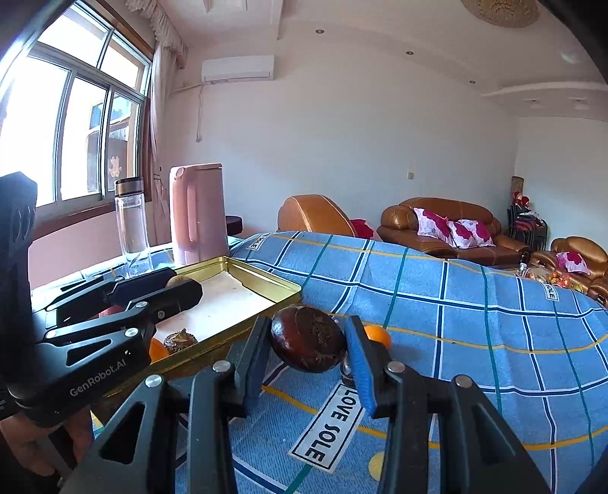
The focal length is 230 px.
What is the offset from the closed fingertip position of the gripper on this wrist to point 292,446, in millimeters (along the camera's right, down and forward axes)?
(-12, 104, 7)

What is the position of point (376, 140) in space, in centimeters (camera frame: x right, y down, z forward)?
(81.8, -141.8, 237.9)

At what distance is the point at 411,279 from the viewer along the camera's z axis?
1.158ft

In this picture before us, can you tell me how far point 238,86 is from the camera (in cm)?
194.0

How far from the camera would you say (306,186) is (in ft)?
8.088

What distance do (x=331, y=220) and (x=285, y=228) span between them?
0.566 meters

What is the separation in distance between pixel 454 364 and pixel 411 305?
0.125 metres

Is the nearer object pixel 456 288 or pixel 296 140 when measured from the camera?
pixel 456 288

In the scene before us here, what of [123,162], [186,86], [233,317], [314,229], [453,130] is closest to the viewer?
[233,317]

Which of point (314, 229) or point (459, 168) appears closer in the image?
point (314, 229)

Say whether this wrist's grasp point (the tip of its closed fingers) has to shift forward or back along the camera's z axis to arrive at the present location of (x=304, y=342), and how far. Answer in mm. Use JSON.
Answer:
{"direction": "back", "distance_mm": 28}

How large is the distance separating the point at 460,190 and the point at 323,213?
8.464 feet

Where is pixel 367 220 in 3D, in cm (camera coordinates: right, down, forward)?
(72.4, -49.4, 268.6)

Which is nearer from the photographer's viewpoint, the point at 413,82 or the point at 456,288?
the point at 456,288

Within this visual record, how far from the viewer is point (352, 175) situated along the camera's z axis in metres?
2.491

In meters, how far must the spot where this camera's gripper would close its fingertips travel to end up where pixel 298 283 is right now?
0.280

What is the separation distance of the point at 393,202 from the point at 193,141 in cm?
242.8

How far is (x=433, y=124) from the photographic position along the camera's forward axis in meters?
2.370

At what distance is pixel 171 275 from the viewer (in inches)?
6.26

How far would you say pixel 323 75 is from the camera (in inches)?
79.65

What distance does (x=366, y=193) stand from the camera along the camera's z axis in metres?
2.585

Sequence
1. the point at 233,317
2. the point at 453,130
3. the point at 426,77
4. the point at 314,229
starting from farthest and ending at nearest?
the point at 453,130 → the point at 426,77 → the point at 314,229 → the point at 233,317

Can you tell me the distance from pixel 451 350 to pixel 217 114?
8.947 ft

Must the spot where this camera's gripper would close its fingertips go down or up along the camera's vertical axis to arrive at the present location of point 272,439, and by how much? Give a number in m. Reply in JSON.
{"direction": "down", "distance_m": 0.101}

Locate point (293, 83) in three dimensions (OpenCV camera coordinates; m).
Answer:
(-0.142, -1.962, 2.023)

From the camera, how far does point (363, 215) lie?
2661mm

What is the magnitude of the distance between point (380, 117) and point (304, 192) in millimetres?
1319
